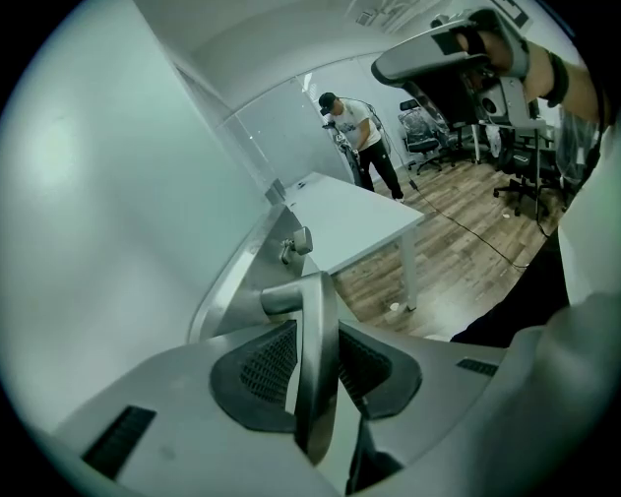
- Which is the more distant of point (x=276, y=173) and point (x=398, y=255)?
(1) point (x=276, y=173) (2) point (x=398, y=255)
- (1) point (x=276, y=173)
- Please report the distance between the lens and point (x=364, y=313).
(1) 54 cm (2) 100 cm
- (2) 100 cm
- Between point (x=402, y=220) and point (x=297, y=138), what's closest to the camera?
(1) point (x=402, y=220) (2) point (x=297, y=138)
- (1) point (x=402, y=220)
- Depth reading at point (x=364, y=282)?
(1) 119 cm (2) 223 cm (3) 64 cm
- (1) 119 cm
